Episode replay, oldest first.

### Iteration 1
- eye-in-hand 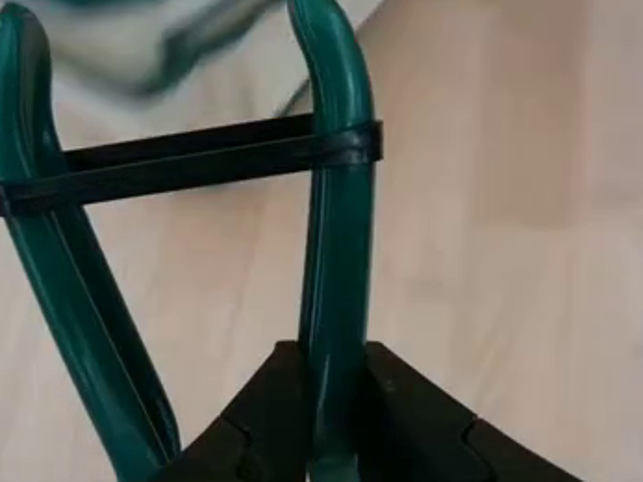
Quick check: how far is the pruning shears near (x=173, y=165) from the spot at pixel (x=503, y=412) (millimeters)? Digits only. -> 223

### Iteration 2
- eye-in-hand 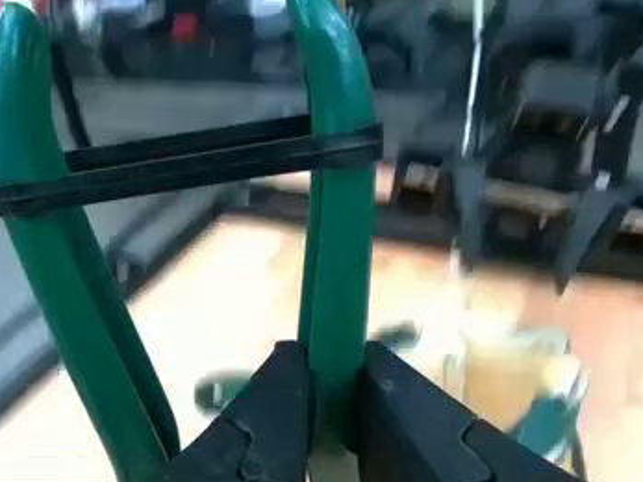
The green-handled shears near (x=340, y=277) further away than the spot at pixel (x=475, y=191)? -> no
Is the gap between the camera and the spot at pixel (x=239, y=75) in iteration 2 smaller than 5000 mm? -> yes
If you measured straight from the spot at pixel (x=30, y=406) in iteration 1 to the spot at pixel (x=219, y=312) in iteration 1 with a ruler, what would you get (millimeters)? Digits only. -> 101
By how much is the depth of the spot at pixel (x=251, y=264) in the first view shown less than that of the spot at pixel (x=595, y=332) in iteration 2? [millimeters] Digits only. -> 253
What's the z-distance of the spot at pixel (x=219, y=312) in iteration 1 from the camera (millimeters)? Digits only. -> 290
